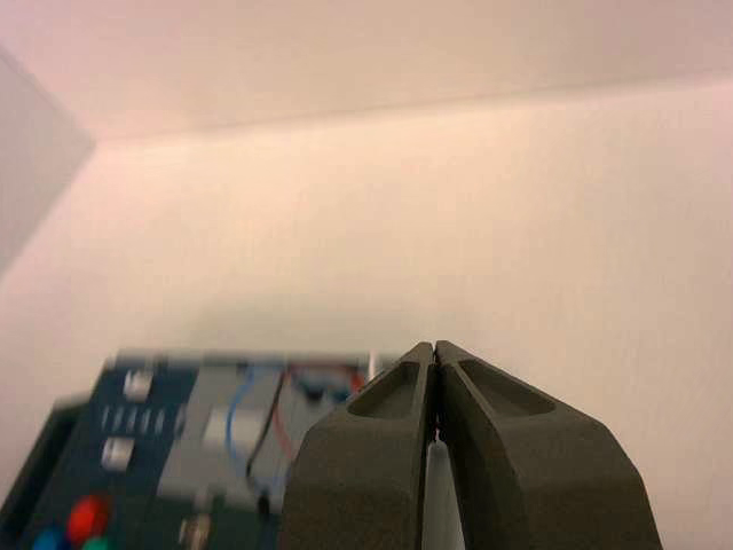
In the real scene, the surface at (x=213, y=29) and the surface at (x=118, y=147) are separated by 35.7 cm, point to point.
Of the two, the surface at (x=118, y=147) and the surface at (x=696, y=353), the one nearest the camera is the surface at (x=696, y=353).
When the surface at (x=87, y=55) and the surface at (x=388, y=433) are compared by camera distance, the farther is the surface at (x=87, y=55).
